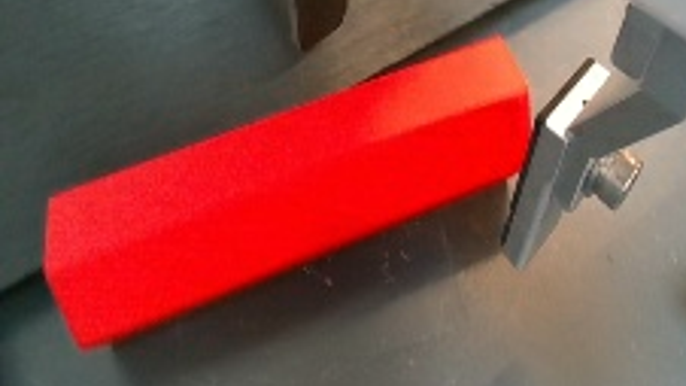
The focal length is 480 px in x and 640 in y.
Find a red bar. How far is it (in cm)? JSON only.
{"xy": [135, 247], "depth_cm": 13.3}
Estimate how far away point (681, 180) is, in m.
0.181
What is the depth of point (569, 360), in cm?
15.1
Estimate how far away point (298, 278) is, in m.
0.166
